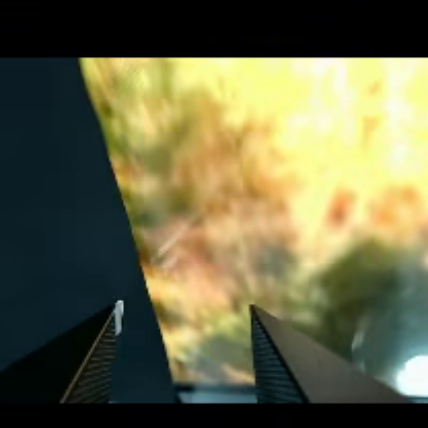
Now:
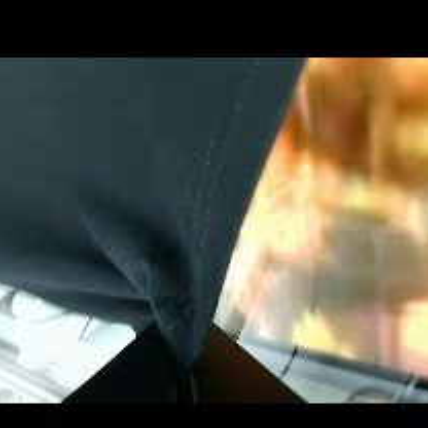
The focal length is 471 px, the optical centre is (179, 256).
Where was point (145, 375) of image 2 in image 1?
on the gripper
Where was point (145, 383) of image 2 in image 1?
on the gripper
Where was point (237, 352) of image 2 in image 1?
on the gripper
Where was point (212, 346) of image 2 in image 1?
on the gripper
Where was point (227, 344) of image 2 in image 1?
on the gripper
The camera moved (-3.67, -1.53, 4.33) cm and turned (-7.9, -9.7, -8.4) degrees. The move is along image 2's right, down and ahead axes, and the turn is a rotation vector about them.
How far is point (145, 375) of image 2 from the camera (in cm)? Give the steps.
Match in image 1: it moves with the camera, so can't triangulate
Estimated depth ≈ 13.4 cm
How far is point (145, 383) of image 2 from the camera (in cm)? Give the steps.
Match in image 1: it moves with the camera, so can't triangulate
Estimated depth ≈ 13.0 cm
